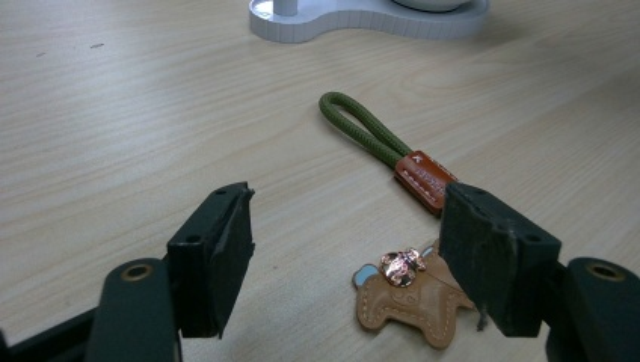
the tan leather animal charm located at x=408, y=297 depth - 0.127 m
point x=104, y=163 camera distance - 0.160 m
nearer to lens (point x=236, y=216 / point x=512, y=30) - Point x=236, y=216
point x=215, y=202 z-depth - 0.084 m
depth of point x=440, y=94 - 0.233 m
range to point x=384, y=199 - 0.164 m
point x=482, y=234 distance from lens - 0.078 m
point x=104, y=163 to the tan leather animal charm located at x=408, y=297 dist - 0.153 m
